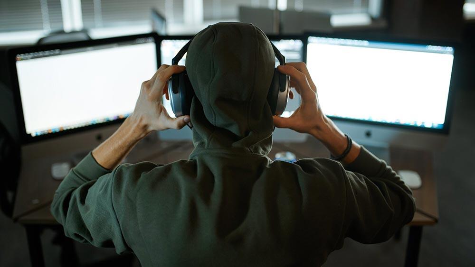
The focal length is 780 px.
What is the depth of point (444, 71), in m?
3.041
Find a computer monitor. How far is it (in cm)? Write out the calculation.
Pixel: (79, 83)
Edges: (16, 105), (156, 58)
Size in pixels = sqrt((156 - 16)^2 + (105 - 58)^2) = 148 px
True size ≈ 59.0 cm
Distance from the camera = focal length * true size / size in pixels = 780 * 59.0 / 148 = 310.9 cm
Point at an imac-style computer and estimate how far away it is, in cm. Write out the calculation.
Pixel: (384, 89)
Edges: (306, 61), (450, 114)
Size in pixels = sqrt((450 - 306)^2 + (114 - 61)^2) = 153 px
True size ≈ 62.0 cm
Distance from the camera = focal length * true size / size in pixels = 780 * 62.0 / 153 = 316.1 cm
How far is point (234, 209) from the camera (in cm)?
202.5
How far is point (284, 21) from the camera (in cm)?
380.0
